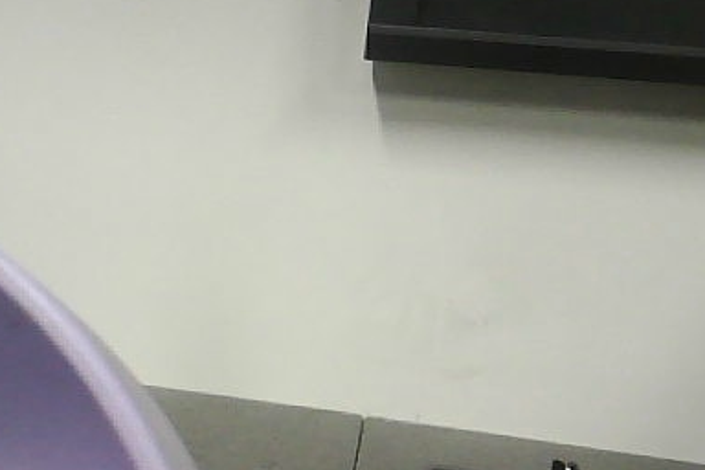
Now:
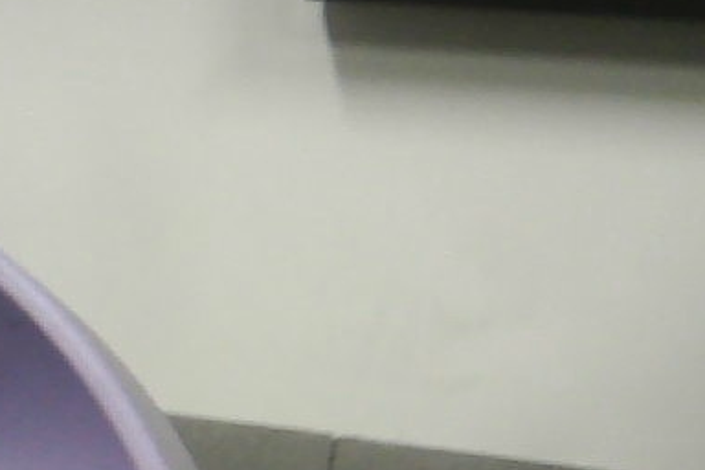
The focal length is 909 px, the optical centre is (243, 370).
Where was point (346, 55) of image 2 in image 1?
[390, 106]
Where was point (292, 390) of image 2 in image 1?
[330, 373]
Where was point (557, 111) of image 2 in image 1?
[553, 157]
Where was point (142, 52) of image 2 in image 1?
[228, 95]
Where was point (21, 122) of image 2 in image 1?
[126, 146]
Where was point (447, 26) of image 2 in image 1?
[470, 87]
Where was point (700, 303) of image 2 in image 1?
[663, 315]
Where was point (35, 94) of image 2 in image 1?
[140, 124]
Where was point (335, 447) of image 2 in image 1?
[363, 421]
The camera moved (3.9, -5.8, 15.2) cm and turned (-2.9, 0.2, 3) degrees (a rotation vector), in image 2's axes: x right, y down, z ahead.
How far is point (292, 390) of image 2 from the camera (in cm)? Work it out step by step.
Match in image 1: (330, 373)
Lens distortion: small
With the camera's turn undone = (330, 373) rotated by (2.9, -0.2, -3) degrees = (326, 323)
Disparity in y = 323 - 390 = -67 px
Pixels from centre = 323 - 370 = -47 px
Depth = (focal length * move down - pixels from centre * move ahead) / disparity = (909 * (-5.8) - (-47) * 15.2) / (-67) = (-5272.2 - (-714.4)) / (-67) = -4557.8 / (-67) = 68.0 cm
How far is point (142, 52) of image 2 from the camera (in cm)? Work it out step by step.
Match in image 1: (228, 95)
Lens distortion: small
With the camera's turn undone = (228, 95) rotated by (2.9, -0.2, -3) degrees = (209, 45)
Disparity in x = 209 - 142 = 67 px
Pixels from centre = 209 - 243 = -34 px
Depth = (focal length * move right - pixels from centre * move ahead) / disparity = (909 * 3.9 - (-34) * 15.2) / 67 = (3545.1 - (-516.8)) / 67 = 4061.9 / 67 = 60.6 cm
